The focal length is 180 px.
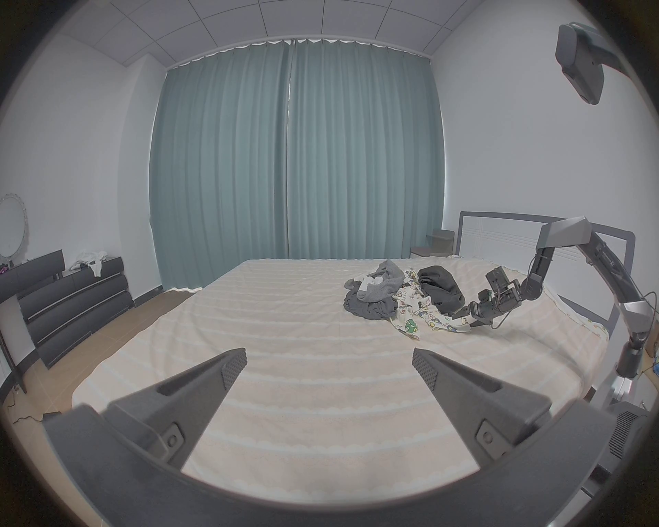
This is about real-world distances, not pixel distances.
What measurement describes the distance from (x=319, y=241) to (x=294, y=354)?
134.6 cm

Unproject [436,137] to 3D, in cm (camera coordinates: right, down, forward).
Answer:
(117.4, -138.8, 151.3)

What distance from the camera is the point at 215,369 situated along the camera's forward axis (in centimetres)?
6.4

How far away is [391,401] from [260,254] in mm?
1665

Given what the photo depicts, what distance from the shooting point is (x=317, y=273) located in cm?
111.3

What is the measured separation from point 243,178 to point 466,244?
85.72 inches

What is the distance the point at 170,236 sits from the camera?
1564mm

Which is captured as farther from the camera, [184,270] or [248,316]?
[184,270]

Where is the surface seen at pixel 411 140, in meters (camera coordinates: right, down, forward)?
(0.852, -1.274, 1.517)

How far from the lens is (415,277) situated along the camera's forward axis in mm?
745

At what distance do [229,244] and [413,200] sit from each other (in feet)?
6.406

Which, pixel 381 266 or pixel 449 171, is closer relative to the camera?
pixel 381 266

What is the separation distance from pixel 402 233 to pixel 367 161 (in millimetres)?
813

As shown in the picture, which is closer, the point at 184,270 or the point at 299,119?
the point at 299,119

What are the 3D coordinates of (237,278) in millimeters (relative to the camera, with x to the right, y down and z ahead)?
(-560, 93, 1013)

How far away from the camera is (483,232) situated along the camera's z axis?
1.162m

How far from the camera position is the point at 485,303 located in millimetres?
410

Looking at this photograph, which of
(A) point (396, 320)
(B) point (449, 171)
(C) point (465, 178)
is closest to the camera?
(A) point (396, 320)

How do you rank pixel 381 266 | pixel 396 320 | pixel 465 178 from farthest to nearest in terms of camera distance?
1. pixel 465 178
2. pixel 381 266
3. pixel 396 320

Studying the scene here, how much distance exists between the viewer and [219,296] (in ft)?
2.483

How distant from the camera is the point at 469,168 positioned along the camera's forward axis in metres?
1.246

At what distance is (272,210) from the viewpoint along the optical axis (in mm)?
1591

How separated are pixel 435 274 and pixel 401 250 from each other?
1.188 m
